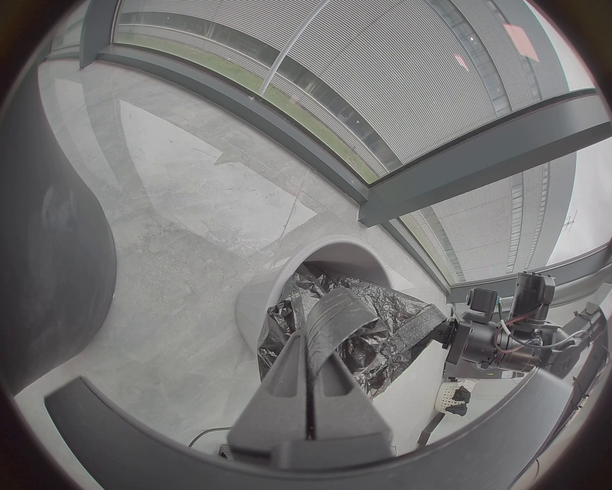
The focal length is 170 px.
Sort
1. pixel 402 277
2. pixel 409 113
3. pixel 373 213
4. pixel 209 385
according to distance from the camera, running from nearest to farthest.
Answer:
pixel 209 385 → pixel 409 113 → pixel 373 213 → pixel 402 277

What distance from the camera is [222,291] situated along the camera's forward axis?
314 millimetres

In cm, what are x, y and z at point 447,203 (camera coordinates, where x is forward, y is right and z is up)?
(57.2, 61.4, 18.3)

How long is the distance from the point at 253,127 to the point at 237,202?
285 millimetres

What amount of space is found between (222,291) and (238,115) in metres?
0.523

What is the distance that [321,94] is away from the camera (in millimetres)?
386

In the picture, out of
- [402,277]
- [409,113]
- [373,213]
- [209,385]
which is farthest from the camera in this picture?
[402,277]

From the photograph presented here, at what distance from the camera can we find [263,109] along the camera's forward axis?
42.7cm

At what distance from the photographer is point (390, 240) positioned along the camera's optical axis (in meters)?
0.763

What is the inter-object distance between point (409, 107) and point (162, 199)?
673mm

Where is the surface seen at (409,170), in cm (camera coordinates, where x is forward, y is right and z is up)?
(49.9, 36.8, 27.0)

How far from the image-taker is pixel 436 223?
2.307 ft

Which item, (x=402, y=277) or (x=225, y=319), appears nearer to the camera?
(x=225, y=319)

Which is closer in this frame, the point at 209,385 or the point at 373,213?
the point at 209,385

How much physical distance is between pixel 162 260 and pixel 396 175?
74.1 centimetres

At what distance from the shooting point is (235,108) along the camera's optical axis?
39.6cm

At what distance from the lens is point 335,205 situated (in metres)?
0.577

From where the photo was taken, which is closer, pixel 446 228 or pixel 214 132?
pixel 214 132

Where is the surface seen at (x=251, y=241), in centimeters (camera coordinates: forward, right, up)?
(37.8, -12.8, 1.1)

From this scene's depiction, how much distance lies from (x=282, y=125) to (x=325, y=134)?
153mm

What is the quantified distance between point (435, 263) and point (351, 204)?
0.902 m

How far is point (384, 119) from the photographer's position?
0.400 metres

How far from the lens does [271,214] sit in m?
0.423
